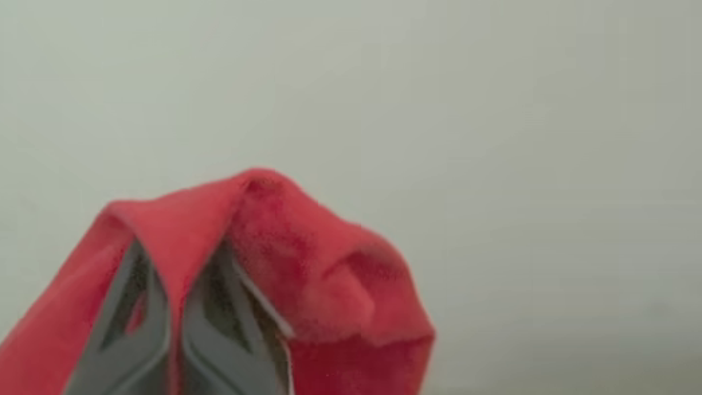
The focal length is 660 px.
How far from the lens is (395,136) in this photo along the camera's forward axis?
0.722 metres

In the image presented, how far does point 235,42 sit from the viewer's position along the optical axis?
63.1 centimetres

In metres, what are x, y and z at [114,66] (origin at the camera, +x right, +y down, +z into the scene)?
(-0.221, -0.125, 0.592)

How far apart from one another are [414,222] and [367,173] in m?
0.082

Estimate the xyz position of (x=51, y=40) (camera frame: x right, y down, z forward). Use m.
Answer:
(-0.273, -0.146, 0.563)

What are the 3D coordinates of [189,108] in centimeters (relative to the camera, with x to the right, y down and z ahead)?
(-15.7, -8.8, 63.0)

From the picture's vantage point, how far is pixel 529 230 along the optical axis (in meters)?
0.816

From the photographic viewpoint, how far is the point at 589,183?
82.6cm

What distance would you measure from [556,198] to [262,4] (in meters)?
0.406

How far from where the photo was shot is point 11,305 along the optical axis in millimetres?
607

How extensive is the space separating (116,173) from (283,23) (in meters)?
0.221

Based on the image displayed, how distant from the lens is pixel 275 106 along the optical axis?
0.663 meters

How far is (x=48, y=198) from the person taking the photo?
1.958 feet

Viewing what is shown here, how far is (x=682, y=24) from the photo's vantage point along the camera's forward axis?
0.814 m

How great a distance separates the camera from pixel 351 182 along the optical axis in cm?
71.7
